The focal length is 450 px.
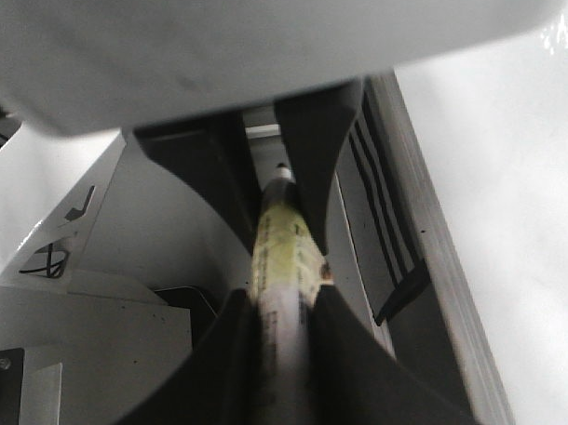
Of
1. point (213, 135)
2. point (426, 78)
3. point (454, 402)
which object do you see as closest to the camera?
point (213, 135)

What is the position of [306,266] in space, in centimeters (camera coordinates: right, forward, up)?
(0.6, 12.8, -1.5)

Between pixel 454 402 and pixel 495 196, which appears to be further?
pixel 454 402

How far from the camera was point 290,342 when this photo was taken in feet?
0.331

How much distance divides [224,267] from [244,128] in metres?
1.020

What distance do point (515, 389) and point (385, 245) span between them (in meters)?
0.276

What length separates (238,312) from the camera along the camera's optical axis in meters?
0.099

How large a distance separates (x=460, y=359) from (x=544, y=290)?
0.198 feet

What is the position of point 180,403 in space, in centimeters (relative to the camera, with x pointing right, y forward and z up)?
(-1.5, 6.9, -2.8)

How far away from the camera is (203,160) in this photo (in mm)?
124

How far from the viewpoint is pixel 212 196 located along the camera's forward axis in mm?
137

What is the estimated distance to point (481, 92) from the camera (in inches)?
11.04

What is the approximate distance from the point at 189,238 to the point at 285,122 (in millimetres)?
1106

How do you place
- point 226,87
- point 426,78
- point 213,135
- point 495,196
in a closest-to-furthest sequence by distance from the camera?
point 226,87 < point 213,135 < point 495,196 < point 426,78

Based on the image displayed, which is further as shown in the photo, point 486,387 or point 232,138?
point 486,387

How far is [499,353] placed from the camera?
0.251 meters

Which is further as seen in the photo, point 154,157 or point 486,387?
point 486,387

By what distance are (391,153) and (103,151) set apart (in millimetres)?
279

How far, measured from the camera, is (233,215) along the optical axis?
14.4 cm

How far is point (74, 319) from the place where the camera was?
0.563 meters

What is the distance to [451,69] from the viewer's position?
30.0 centimetres

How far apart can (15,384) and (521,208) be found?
1.217 ft

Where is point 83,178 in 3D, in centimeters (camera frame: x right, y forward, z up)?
(-19.4, 44.4, 3.4)
